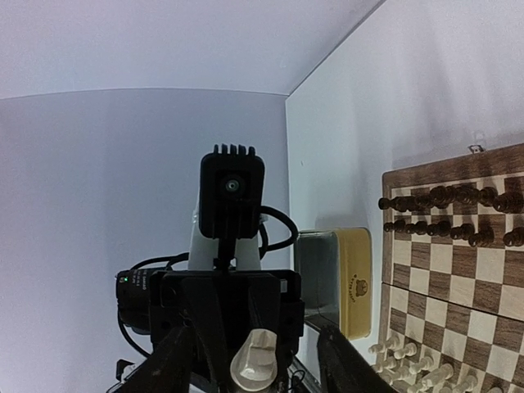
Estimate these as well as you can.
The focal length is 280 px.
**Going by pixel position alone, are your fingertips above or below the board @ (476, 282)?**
The fingertips appear below the board @ (476, 282) in the image.

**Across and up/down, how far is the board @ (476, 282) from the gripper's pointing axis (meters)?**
It's 0.203 meters right and 0.070 meters down.

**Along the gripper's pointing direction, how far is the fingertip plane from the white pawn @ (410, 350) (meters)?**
0.091 meters more.

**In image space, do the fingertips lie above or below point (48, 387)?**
In the picture, the fingertips are above point (48, 387).

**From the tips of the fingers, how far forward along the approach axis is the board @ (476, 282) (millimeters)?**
Approx. 77 millimeters.

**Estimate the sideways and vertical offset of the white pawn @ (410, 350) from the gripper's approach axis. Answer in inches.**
It's 7.1 inches right and 7.3 inches down.

